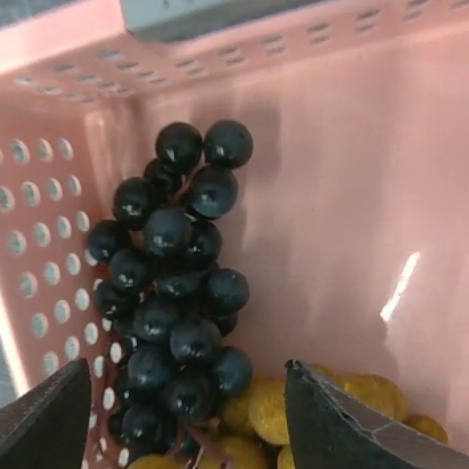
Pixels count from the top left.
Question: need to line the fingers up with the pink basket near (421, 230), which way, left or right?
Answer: right

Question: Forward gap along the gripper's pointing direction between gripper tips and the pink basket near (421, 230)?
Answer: about 7.2 cm

